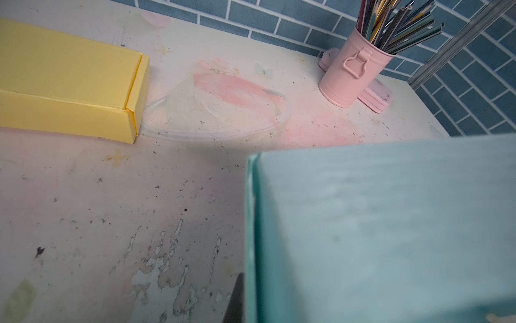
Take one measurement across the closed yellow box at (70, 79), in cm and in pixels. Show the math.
Real size ≈ 11.3 cm
Endpoints: (63, 133), (76, 36)
Size in pixels = √((76 - 63)² + (133 - 36)²) = 98 px
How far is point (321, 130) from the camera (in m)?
0.359
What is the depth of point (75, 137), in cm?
20.7
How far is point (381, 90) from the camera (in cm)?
46.2
